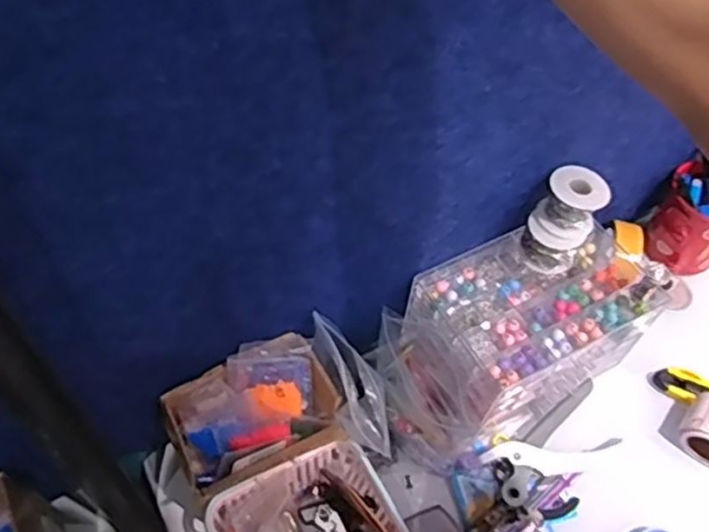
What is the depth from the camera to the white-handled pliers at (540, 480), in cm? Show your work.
Edges: (470, 526), (622, 439)
True size across the view ≈ 17.9 cm
Size in pixels = √((622 − 470)² + (526 − 439)²) = 175 px
Focal length ≈ 700 px
Depth = focal length × true size ÷ size in pixels = 700 × 17.9 ÷ 175 = 71.6 cm
